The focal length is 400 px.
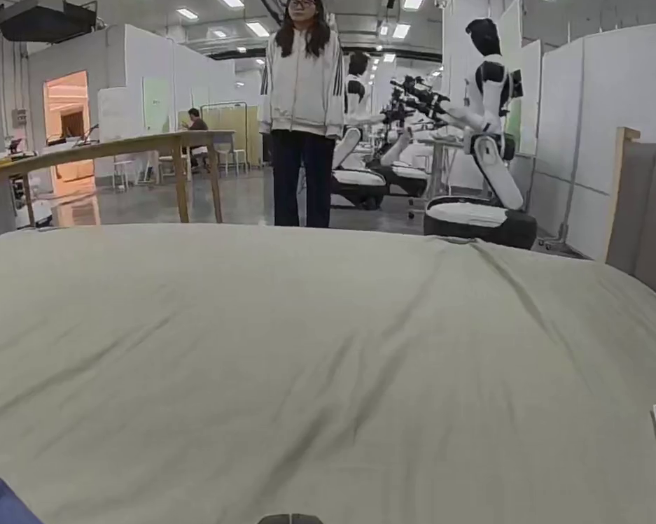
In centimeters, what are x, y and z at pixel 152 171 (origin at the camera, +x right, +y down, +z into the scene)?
(-295.6, -167.5, 643.0)

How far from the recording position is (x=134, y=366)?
38.3 cm

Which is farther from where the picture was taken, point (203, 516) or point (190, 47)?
point (190, 47)

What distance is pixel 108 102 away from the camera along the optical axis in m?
1.912

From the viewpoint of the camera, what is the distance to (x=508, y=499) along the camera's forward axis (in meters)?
0.240

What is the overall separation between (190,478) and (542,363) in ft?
1.342

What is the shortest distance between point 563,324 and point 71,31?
8.421 metres

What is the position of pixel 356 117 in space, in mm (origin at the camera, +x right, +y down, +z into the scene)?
(274, -1372, 3647)

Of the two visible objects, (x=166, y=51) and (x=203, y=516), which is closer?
(x=203, y=516)

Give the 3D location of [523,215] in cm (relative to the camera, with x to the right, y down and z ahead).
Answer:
(121.2, -33.2, 232.8)

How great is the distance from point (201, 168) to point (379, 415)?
279.17 inches

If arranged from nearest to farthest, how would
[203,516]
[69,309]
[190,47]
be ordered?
[203,516], [69,309], [190,47]

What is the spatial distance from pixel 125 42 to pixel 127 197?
10.375 feet

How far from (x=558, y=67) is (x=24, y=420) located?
4.111 m

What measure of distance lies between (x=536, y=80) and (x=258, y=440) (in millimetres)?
4368

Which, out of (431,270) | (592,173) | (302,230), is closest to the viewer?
(431,270)

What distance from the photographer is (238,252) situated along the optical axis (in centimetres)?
81.6

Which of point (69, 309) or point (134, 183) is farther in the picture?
point (134, 183)

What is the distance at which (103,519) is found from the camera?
0.650 ft

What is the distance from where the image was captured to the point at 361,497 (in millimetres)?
242

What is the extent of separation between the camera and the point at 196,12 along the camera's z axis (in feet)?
22.744

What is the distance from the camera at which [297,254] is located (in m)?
0.816

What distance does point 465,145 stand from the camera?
2.487 metres
